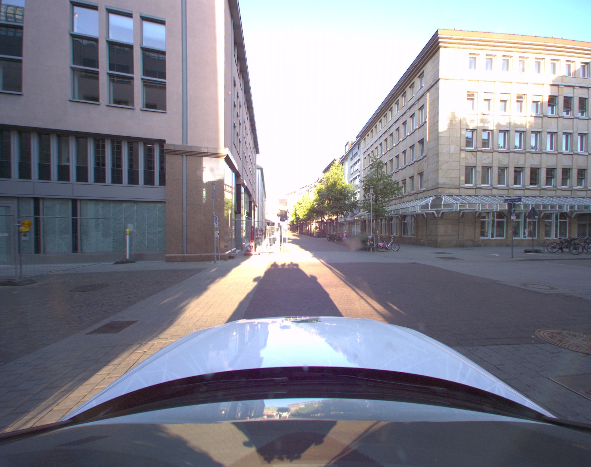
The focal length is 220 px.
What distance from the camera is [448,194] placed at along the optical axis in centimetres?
1798

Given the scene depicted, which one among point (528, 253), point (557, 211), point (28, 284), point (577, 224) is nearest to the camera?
point (28, 284)

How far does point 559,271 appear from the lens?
8476 mm

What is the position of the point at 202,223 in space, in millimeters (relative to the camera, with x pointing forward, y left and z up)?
(10745, 4740, 397)

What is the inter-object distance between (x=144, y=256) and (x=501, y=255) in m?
19.5

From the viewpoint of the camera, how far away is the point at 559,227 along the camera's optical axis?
1902 cm

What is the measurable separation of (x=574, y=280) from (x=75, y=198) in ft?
62.0

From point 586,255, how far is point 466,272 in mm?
10593

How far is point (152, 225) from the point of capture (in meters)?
10.7

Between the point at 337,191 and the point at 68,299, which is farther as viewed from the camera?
the point at 337,191

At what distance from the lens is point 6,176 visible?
30.3 feet

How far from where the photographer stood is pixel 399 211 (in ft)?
69.7

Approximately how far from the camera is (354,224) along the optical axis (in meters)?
40.6

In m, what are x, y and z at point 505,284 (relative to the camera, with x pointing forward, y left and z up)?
(6.34, -5.91, -1.47)

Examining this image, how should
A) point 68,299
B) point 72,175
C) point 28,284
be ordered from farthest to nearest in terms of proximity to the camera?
point 72,175 > point 28,284 > point 68,299

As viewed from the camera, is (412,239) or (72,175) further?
(412,239)

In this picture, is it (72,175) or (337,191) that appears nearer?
(72,175)

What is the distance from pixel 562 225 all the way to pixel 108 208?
33.4 metres

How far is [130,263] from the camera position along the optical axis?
9821mm

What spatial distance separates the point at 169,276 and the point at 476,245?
862 inches

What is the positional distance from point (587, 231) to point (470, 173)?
13917 mm

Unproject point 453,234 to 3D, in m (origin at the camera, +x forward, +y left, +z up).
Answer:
(18.20, -12.64, -0.19)

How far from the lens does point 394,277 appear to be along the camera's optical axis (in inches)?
289
